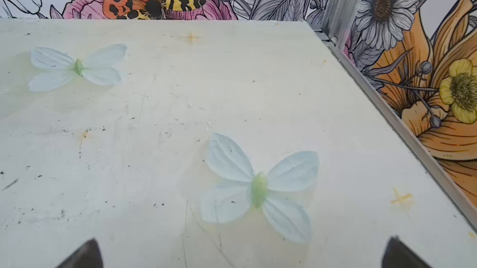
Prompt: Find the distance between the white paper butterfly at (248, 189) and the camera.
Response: 9.1 inches.

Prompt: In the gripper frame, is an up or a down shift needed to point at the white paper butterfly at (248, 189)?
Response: Down.

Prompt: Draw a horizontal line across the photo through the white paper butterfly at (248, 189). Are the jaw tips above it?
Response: No.

